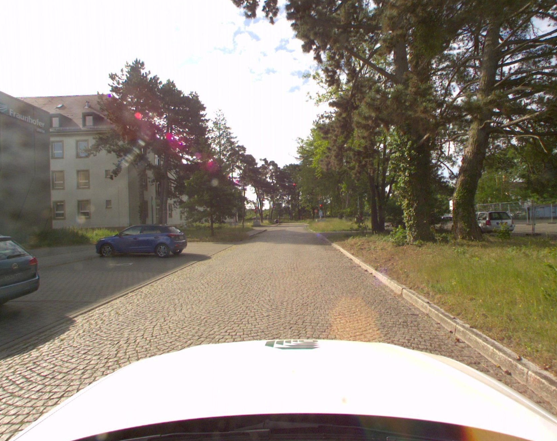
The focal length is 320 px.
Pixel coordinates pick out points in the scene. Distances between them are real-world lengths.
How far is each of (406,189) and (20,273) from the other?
433 inches

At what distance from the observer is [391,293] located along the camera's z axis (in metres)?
6.58

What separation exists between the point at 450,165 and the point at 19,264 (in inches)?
855

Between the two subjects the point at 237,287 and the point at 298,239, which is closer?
the point at 237,287

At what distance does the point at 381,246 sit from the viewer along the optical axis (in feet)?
39.7

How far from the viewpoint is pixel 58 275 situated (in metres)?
10.3

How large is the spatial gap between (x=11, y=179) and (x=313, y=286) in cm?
2430

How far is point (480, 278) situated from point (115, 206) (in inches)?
1532

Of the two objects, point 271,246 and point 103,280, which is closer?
point 103,280

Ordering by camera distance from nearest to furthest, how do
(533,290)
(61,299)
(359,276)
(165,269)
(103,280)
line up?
(533,290) → (61,299) → (359,276) → (103,280) → (165,269)

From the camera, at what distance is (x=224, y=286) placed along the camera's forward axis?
25.0ft

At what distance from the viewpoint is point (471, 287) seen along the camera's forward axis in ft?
17.2

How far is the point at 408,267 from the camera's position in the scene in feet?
25.7

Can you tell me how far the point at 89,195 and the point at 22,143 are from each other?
15.1 metres

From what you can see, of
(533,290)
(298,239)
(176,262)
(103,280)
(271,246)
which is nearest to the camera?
(533,290)

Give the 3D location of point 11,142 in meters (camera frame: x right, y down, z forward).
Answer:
(-17.94, -5.20, 22.33)

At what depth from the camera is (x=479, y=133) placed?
40.5ft

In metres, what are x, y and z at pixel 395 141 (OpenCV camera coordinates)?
(4.36, -2.87, 11.78)

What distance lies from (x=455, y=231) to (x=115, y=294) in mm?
11680

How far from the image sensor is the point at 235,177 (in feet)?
224

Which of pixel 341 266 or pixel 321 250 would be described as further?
pixel 321 250

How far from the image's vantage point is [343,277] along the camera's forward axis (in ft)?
26.8

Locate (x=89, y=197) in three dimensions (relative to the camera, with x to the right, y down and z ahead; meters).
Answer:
(-21.55, -2.56, 37.72)
